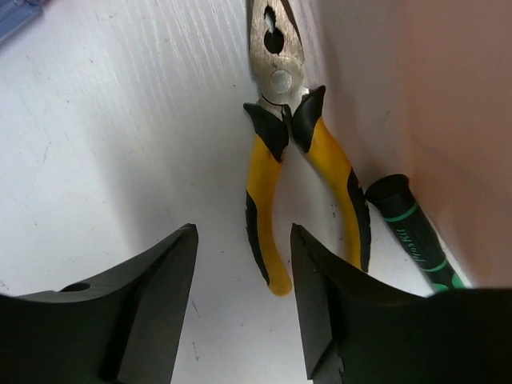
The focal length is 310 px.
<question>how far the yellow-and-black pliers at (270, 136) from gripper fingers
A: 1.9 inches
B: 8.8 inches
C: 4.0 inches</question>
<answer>A: 1.9 inches</answer>
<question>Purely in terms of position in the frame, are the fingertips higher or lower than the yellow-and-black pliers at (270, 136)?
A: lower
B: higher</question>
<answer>A: lower</answer>
